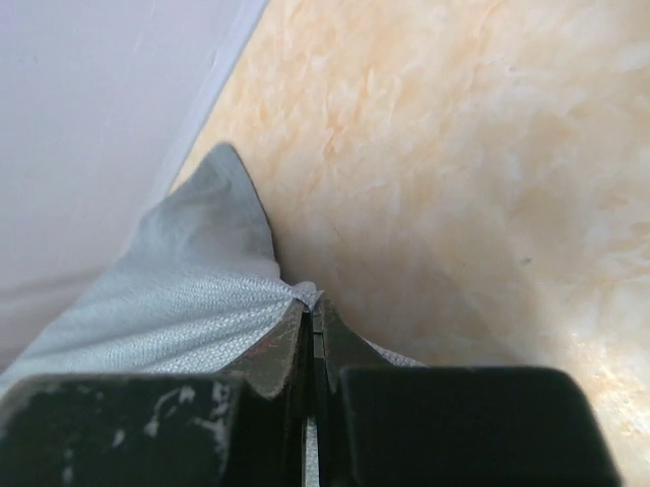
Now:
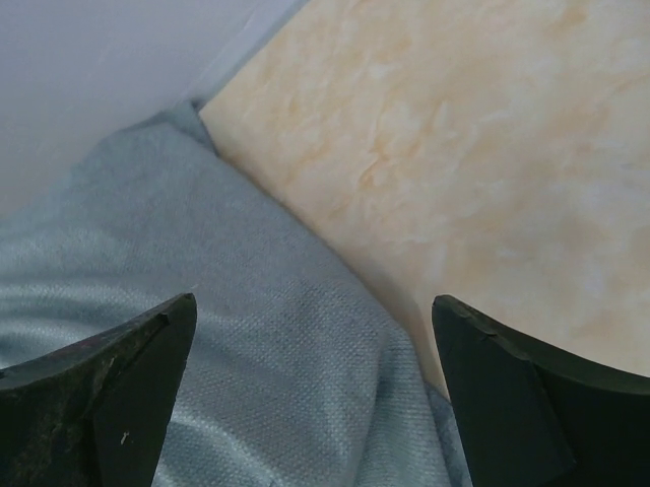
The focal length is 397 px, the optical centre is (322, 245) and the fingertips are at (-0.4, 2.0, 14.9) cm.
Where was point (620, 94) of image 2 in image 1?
[494, 14]
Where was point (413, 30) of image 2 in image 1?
[336, 21]
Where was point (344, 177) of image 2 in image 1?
[313, 154]
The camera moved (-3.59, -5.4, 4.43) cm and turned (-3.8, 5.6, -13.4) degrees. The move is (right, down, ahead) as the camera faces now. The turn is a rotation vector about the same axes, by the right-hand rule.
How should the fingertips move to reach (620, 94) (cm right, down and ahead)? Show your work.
In image 1: (494, 14)
Lens distortion: small
With the camera's turn undone = (494, 14) rotated by (3.8, -5.6, 13.4) degrees = (506, 31)
Parallax in x = 506 - 620 = -114 px
Pixels from centre = 506 - 322 = 184 px
Depth = (focal length · move right - pixels from centre · move ahead) / parallax = (397 · (-3.59) - 184 · 4.43) / (-114) = (-1425.23 - 815.12) / (-114) = -2240.35 / (-114) = 19.7 cm
Right of the camera ≈ 15.2 cm
Down from the camera ≈ -7.7 cm
From the fingertips = (right, down, depth) - fingertips = (15.2, -7.7, 19.7) - (-0.4, 2.0, 14.9) = (15.6, -9.7, 4.8) cm
If I closed now, would that point be between the fingertips? no
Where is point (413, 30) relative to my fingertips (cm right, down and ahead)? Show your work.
In image 1: (336, 21)
Lens distortion: small
With the camera's turn undone = (336, 21) rotated by (3.8, -5.6, 13.4) degrees = (354, -8)
Parallax in x = 354 - 413 = -59 px
Pixels from centre = 354 - 322 = 32 px
Depth = (focal length · move right - pixels from centre · move ahead) / parallax = (397 · (-3.59) - 32 · 4.43) / (-59) = (-1425.23 - 141.76) / (-59) = -1566.99 / (-59) = 26.6 cm
Right of the camera ≈ 6.2 cm
Down from the camera ≈ -14.7 cm
From the fingertips = (right, down, depth) - fingertips = (6.2, -14.7, 26.6) - (-0.4, 2.0, 14.9) = (6.6, -16.7, 11.7) cm
If I closed now, would that point be between the fingertips? no
